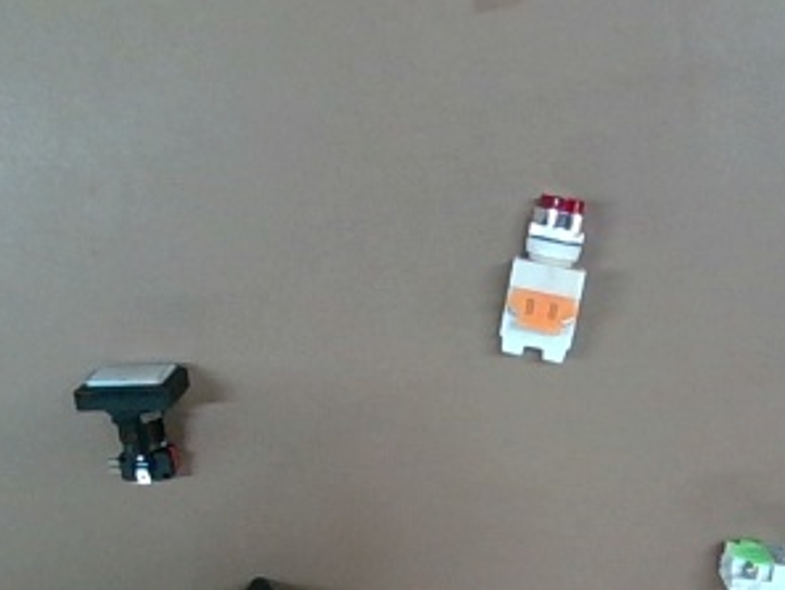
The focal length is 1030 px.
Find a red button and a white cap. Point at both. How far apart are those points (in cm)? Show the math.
Red button: pixel (548, 281), depth ≈ 51.6 cm
White cap: pixel (133, 419), depth ≈ 53.4 cm
Offset across the image ≈ 22.7 cm
Depth offset = 53.4 - 51.6 = 1.8 cm
Total distance = √(offset across the image² + depth offset²) = √(22.7² + 1.8²) = 22.8 cm
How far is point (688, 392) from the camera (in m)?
0.551
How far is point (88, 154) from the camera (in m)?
0.534
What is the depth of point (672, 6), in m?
0.513
